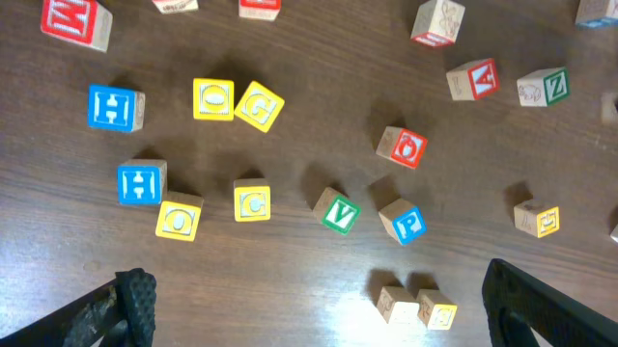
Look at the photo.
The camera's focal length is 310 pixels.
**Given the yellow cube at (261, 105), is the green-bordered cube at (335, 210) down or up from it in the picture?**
down

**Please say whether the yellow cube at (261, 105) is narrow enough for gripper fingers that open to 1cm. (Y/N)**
N

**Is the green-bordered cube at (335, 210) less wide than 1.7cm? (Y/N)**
N

